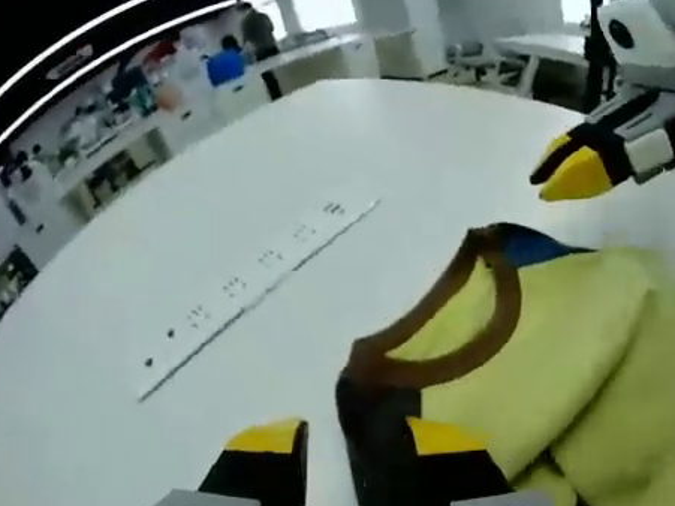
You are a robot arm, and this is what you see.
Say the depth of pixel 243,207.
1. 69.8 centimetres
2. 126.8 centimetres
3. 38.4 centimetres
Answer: 3
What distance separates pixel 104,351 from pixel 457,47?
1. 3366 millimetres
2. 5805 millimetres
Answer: 1
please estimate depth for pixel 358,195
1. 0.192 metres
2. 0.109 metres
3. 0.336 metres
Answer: 3
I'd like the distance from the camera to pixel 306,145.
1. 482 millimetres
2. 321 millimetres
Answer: 1
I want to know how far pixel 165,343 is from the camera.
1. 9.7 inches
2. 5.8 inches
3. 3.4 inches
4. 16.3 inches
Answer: 1
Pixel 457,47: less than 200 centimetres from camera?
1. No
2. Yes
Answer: 1
